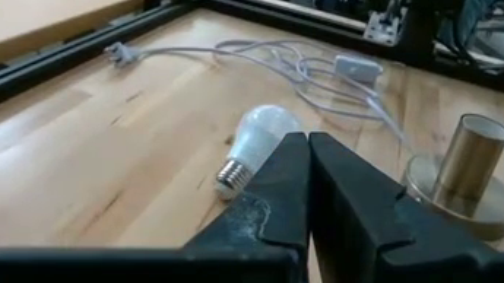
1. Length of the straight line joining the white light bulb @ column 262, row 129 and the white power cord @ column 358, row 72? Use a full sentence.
The Euclidean distance from the white light bulb @ column 262, row 129 to the white power cord @ column 358, row 72 measures 26.7 cm.
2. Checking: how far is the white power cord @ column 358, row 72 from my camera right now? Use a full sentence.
The camera depth at the white power cord @ column 358, row 72 is 64.7 cm.
